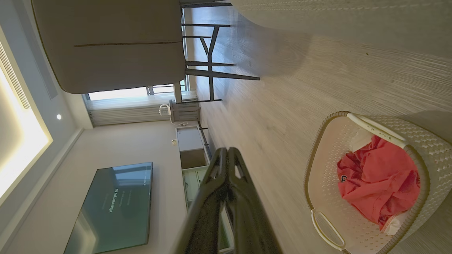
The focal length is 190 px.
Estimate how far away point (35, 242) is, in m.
1.840
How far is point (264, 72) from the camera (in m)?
1.044
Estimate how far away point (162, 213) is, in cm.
210.8
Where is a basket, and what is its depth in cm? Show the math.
Location: (352, 235)
Edge pixels: (331, 245), (407, 121)
Apparent size = √((407 − 331)² + (245 − 121)²) = 145 px
True size ≈ 31.5 cm
Distance from the camera = focal length × true size / apparent size = 190 × 31.5 / 145 = 41.3 cm
